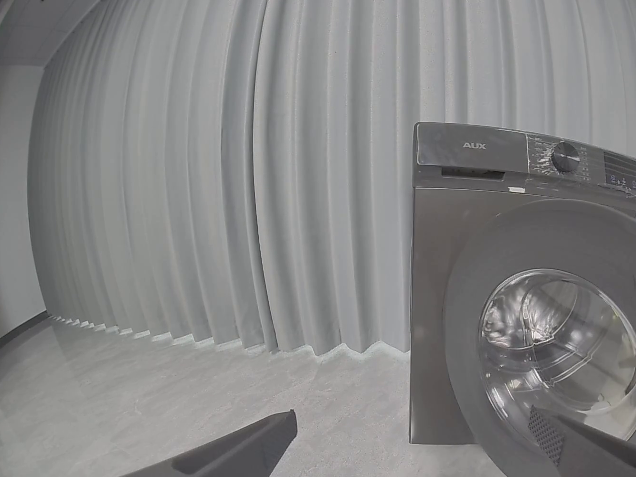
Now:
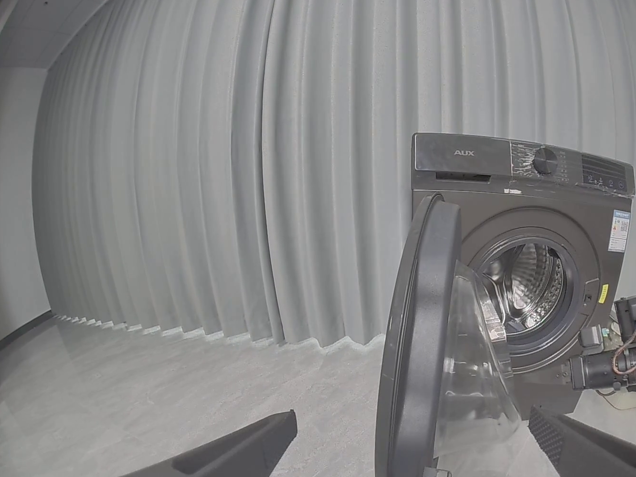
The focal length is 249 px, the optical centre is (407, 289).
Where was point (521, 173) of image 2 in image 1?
[538, 170]
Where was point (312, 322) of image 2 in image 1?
[307, 329]
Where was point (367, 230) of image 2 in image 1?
[365, 232]
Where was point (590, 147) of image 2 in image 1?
[600, 146]
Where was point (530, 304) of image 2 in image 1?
[539, 315]
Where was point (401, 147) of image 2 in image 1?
[402, 144]
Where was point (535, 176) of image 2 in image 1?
[554, 174]
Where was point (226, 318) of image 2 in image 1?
[216, 324]
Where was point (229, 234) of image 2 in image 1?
[220, 236]
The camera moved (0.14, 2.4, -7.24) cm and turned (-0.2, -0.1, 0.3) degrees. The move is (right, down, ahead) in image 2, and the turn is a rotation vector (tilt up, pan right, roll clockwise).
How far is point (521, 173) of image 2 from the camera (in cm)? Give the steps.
In image 1: (538, 170)
Lens distortion: too large to triangulate
Estimated depth ≈ 48.7 cm
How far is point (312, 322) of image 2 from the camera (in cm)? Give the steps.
In image 1: (307, 329)
Lens distortion: small
Without the rotation = (307, 329) rotated by (0.2, 0.1, -0.3) degrees = (308, 329)
Shift in y = 329 - 322 = 7 px, too small to triangulate
Estimated depth ≈ 119.5 cm
